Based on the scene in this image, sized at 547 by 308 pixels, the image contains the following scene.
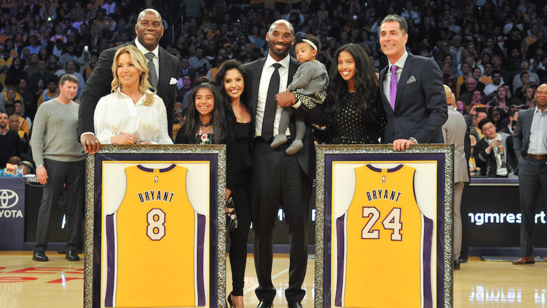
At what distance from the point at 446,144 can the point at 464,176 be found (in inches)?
120

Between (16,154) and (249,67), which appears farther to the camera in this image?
(16,154)

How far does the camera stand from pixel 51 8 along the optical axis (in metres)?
15.5

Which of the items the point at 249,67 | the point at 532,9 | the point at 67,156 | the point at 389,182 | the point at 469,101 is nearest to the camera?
the point at 389,182

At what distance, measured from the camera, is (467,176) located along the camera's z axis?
21.2 feet

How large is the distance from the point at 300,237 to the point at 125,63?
160 centimetres

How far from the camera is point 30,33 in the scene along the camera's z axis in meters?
14.6

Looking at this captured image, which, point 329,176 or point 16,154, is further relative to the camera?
point 16,154

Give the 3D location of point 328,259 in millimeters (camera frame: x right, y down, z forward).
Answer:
(326, 621, 3637)

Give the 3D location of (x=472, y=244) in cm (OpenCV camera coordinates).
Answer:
(234, 106, 725)

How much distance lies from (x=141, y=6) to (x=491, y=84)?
8778 millimetres

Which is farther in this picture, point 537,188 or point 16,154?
point 16,154

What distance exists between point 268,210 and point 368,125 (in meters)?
0.87

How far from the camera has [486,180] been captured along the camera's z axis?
7.18 meters

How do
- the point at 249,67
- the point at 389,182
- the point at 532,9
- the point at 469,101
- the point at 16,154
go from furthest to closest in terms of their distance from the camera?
1. the point at 532,9
2. the point at 469,101
3. the point at 16,154
4. the point at 249,67
5. the point at 389,182

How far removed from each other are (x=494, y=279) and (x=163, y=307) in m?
3.42

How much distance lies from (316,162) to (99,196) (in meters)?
1.32

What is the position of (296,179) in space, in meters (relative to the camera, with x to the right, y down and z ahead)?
(0.15, 0.17, 4.09)

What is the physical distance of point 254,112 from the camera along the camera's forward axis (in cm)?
417

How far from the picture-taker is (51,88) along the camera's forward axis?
40.3 ft

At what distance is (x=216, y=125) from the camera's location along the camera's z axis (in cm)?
392

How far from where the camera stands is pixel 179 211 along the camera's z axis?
3.65 m

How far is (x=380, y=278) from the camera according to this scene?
3576 mm
